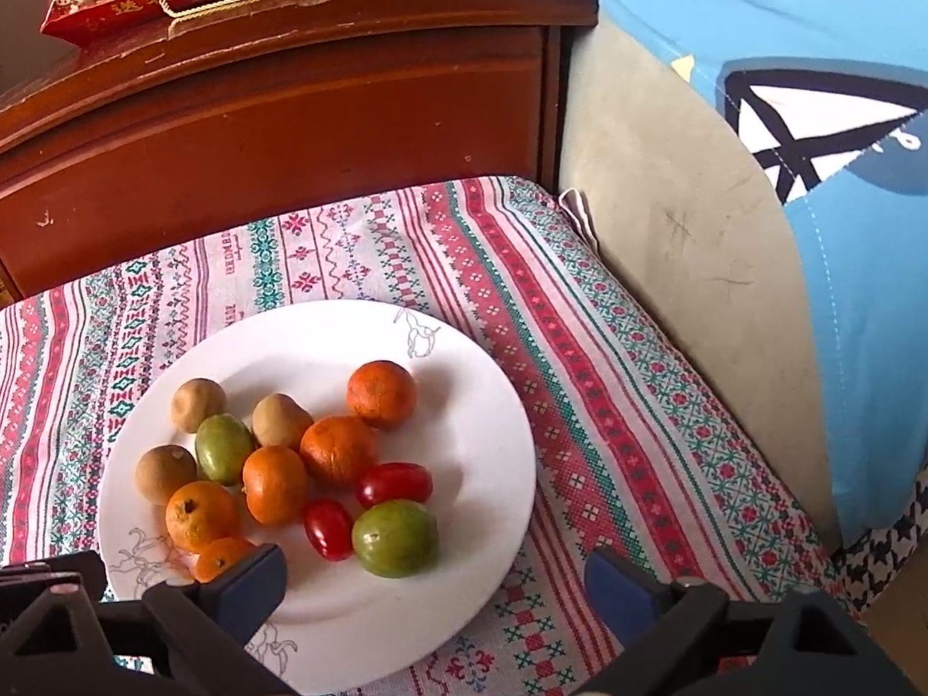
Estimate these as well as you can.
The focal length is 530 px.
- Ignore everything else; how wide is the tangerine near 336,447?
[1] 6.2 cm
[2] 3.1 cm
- [2] 3.1 cm
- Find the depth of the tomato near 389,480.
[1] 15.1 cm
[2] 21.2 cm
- [2] 21.2 cm
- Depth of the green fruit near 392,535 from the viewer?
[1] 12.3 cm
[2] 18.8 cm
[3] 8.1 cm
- [2] 18.8 cm
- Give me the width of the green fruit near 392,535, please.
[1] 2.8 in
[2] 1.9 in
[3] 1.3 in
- [3] 1.3 in
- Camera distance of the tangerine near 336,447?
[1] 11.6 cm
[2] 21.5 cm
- [2] 21.5 cm
